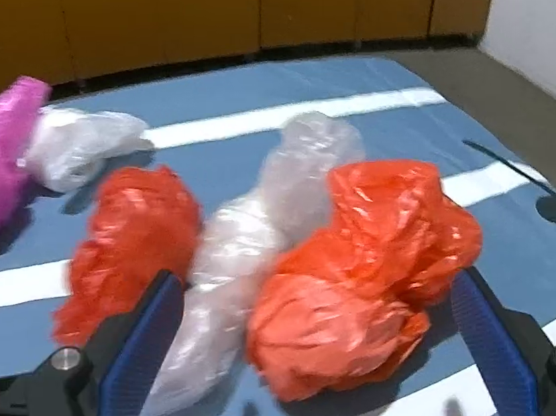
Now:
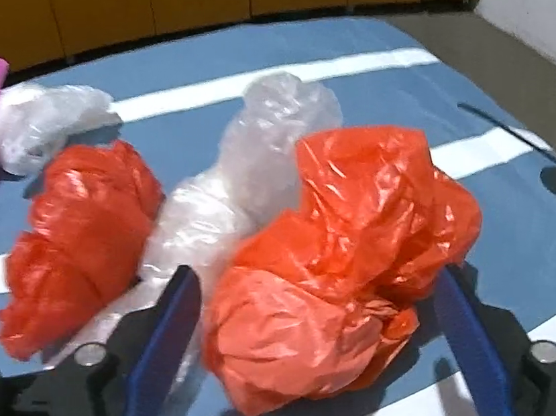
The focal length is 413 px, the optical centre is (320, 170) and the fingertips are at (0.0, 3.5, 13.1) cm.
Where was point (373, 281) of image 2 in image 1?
[395, 285]
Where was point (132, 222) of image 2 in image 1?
[178, 236]
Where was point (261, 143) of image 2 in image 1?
[297, 171]
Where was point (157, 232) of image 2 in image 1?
[205, 245]
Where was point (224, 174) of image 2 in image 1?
[263, 197]
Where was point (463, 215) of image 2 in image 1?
[467, 234]
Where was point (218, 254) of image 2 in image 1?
[260, 265]
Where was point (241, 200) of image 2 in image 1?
[277, 220]
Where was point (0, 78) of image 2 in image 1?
[40, 100]
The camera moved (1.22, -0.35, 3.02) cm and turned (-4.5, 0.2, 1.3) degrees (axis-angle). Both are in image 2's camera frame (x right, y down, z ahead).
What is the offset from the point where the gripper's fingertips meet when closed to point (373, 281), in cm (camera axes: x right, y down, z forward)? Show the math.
Match in image 1: (395, 285)
Lens distortion: small
Corrected for the turn = (395, 285) rotated by (4.5, -0.2, -1.3) degrees = (394, 249)
Shift in y = 249 - 281 = -32 px
Pixels from centre = 249 - 170 = 79 px
Depth = (focal length × move down - pixels from centre × move ahead) / shift = (413 × (-0.35) - 79 × 3.02) / (-32) = (-144.55 - 238.58) / (-32) = -383.13 / (-32) = 12.0 cm
Right of the camera ≈ 1.6 cm
Down from the camera ≈ 3.4 cm
From the fingertips = (right, down, depth) - fingertips = (1.6, 3.4, 12.0) - (0.0, 3.5, 13.1) = (1.6, -0.1, -1.1) cm
Between the fingers? yes
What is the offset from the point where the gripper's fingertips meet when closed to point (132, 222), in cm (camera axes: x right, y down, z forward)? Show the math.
Match in image 1: (178, 236)
Lens distortion: too large to triangulate
Estimated depth ≈ 15.4 cm
Right of the camera ≈ -7.6 cm
Down from the camera ≈ 2.1 cm
From the fingertips = (right, down, depth) - fingertips = (-7.6, 2.1, 15.4) - (0.0, 3.5, 13.1) = (-7.6, -1.4, 2.3) cm
Between the fingers? no
